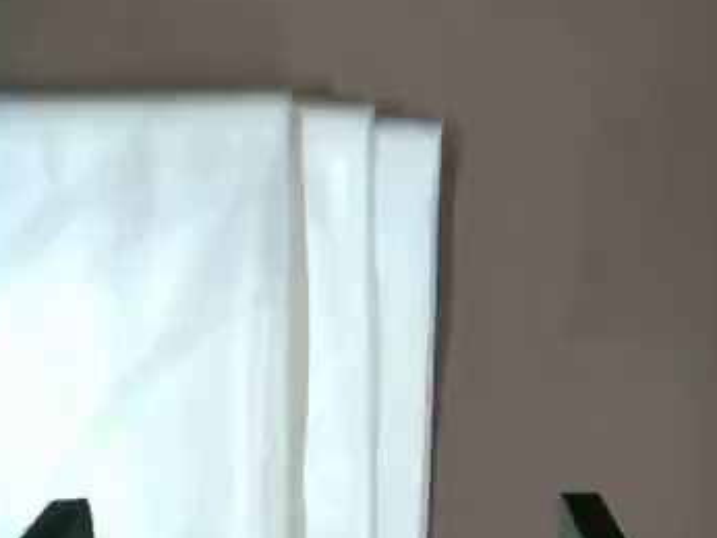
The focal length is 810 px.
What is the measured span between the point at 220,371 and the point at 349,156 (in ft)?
0.298

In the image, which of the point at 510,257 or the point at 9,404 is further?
the point at 9,404

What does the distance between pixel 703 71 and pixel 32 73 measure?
0.787 ft

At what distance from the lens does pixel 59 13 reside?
294 mm

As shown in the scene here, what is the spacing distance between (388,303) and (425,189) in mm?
42

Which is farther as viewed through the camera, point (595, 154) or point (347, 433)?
point (347, 433)

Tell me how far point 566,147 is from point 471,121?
3.4 centimetres

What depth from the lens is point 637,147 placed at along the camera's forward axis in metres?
0.264

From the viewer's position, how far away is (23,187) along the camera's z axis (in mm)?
300

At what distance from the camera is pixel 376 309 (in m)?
0.284

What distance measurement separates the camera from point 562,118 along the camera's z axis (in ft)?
0.880

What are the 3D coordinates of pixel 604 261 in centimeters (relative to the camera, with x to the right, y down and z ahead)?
(8.3, -0.3, 27.0)

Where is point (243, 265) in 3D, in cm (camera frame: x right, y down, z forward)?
(-4.1, -0.1, 28.9)

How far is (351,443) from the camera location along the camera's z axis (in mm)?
290

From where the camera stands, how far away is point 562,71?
26.6 cm

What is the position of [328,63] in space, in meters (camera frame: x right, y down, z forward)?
(-0.011, -0.073, 0.280)

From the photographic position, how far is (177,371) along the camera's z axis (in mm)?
297

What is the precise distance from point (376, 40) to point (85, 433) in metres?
0.181

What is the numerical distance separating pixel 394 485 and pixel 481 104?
13.8cm

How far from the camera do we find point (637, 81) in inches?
10.32

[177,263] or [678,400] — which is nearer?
[678,400]
